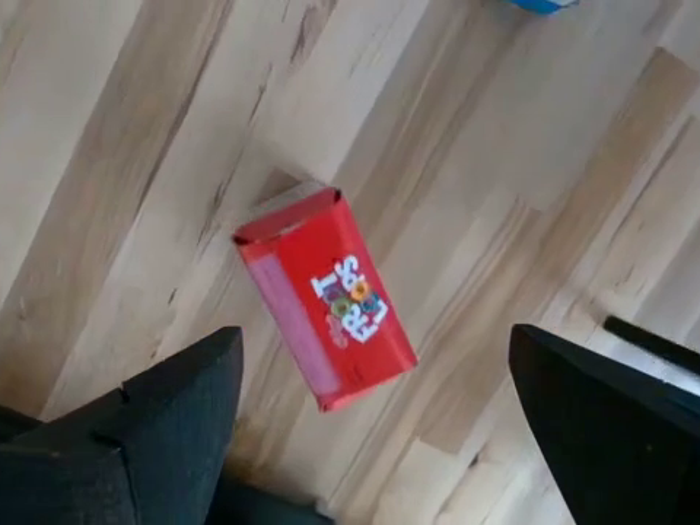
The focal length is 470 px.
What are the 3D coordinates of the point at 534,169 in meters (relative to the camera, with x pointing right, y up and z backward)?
(0.114, 0.057, -0.294)

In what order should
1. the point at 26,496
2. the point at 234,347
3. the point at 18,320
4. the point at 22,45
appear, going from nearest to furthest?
the point at 26,496, the point at 234,347, the point at 22,45, the point at 18,320

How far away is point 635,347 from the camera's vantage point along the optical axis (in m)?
0.328

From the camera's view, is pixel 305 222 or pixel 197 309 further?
pixel 197 309

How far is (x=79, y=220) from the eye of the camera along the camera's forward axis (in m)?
0.262

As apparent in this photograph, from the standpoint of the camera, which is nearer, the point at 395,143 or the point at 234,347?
the point at 234,347

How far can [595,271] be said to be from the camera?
0.314 metres

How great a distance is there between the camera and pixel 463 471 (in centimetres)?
33.2

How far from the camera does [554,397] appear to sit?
0.087 meters

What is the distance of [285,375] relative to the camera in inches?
11.76

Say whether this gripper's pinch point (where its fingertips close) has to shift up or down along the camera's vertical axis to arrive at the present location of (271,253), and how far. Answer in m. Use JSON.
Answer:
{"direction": "up", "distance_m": 0.022}

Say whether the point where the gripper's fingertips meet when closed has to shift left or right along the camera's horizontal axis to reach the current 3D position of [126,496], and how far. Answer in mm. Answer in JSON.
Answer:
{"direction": "left", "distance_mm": 36}

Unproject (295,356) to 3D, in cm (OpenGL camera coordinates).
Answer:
(-2.0, -3.3, -16.7)

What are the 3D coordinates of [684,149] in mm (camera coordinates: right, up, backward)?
(213, 72, -305)

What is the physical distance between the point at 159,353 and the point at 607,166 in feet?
0.991

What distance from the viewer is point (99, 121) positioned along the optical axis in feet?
0.830

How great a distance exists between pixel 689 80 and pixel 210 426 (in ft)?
1.137

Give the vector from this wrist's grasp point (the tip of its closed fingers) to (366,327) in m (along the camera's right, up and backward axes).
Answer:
(-0.002, -0.004, -0.054)

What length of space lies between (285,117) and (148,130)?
7.6 centimetres

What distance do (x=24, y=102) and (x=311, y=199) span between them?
0.623ft

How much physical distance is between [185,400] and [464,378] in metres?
0.268

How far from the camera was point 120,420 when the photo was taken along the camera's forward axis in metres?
0.063

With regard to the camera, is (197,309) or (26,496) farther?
(197,309)

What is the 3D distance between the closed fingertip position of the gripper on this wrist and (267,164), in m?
0.186

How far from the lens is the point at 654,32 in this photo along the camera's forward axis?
0.287 meters

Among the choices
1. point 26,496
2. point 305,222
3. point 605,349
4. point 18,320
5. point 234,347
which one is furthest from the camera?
point 605,349

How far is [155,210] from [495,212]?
0.204m
